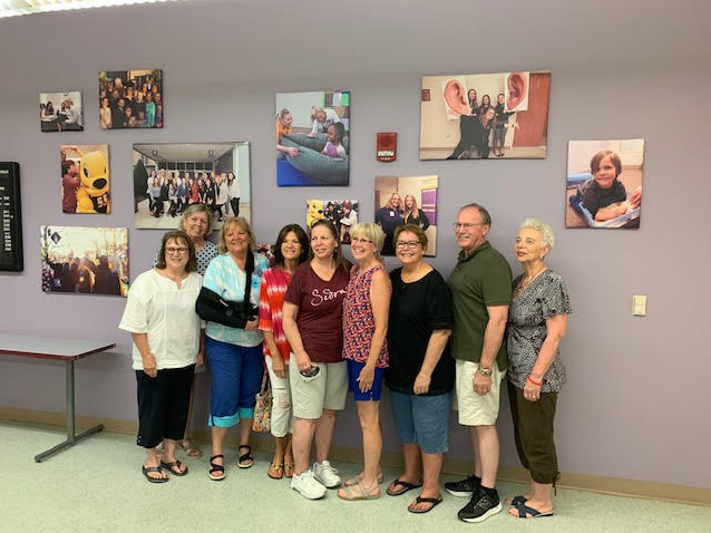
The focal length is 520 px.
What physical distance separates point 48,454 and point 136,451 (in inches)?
20.8

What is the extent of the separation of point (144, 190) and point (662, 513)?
361 centimetres

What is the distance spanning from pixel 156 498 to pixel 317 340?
124 centimetres

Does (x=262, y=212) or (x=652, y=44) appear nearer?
(x=652, y=44)

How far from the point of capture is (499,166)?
116 inches

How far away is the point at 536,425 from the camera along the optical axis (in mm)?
2633

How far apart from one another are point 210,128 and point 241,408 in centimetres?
178

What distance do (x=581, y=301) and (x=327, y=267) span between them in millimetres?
1429

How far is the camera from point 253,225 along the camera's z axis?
3.34 meters

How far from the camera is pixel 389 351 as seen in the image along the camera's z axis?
2.74 m

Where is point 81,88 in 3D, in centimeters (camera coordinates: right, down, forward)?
(-186, -121, 355)

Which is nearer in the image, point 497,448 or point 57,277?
point 497,448

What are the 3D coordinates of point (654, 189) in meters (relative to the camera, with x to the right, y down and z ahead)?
(1.60, -0.41, 2.79)

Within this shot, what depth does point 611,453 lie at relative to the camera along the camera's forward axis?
2.96 metres

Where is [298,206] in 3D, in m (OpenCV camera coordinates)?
(-0.36, -0.37, 3.25)

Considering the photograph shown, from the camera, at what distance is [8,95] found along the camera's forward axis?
3697 millimetres

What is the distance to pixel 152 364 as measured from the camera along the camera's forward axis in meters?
2.93

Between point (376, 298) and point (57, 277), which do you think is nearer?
point (376, 298)

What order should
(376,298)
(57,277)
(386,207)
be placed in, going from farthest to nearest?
(57,277) > (386,207) > (376,298)

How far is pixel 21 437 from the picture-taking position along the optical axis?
361 centimetres

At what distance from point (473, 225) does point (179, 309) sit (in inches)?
67.0

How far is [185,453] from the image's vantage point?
3.38 meters

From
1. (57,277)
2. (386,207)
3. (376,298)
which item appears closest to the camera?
(376,298)
